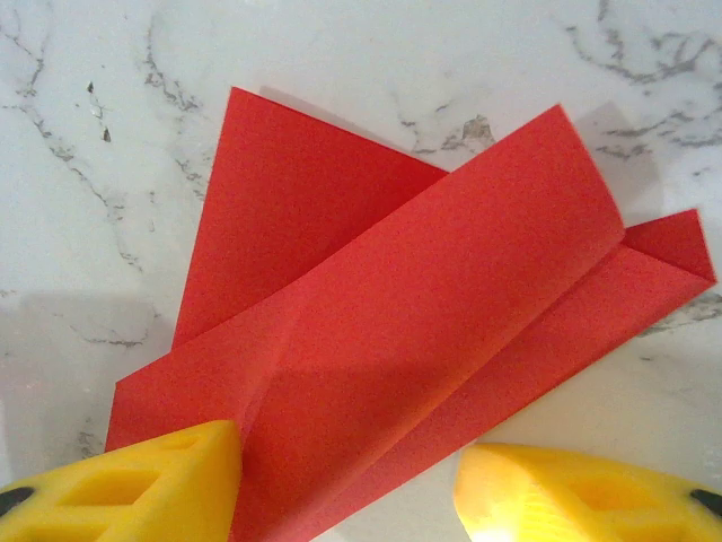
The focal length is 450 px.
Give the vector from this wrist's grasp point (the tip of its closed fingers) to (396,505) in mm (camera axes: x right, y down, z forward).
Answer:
(7, 14, 3)

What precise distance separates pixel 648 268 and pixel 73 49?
0.12m

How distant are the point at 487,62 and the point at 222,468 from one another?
8.4 cm

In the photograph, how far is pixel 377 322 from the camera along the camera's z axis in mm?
74

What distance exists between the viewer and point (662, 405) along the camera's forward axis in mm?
74

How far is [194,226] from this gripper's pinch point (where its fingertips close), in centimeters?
5.9

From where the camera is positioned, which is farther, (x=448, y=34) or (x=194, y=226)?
(x=194, y=226)

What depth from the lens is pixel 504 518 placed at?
7.9 centimetres

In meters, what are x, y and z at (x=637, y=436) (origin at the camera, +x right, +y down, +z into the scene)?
(0.048, 0.028, 0.076)

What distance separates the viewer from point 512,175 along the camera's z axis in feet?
0.21

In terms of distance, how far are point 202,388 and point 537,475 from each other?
0.07m

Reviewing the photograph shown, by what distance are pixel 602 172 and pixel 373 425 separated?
0.06 meters

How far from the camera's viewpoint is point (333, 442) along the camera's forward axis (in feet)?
0.26

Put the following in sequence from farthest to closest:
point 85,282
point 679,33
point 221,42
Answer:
point 85,282
point 221,42
point 679,33

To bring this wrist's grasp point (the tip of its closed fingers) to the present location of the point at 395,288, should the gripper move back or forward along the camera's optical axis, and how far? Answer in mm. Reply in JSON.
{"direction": "back", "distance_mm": 20}

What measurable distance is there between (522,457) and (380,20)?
0.08 meters

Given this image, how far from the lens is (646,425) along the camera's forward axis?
75 millimetres

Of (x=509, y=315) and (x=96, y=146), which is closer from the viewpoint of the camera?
(x=509, y=315)

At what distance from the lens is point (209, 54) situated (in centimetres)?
8.4

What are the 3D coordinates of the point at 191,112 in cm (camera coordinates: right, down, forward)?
(-3.4, -3.2, 8.8)

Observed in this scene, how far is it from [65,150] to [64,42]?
0.075 ft

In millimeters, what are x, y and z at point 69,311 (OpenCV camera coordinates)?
(-75, 9, 114)

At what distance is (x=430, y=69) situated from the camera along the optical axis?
0.07 metres

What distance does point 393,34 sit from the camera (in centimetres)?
7.3

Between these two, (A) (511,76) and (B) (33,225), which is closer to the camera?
(A) (511,76)

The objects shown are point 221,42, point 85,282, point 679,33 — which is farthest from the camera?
point 85,282

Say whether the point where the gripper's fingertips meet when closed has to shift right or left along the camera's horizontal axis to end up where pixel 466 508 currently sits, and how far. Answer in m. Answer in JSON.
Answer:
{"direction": "right", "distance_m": 0.020}
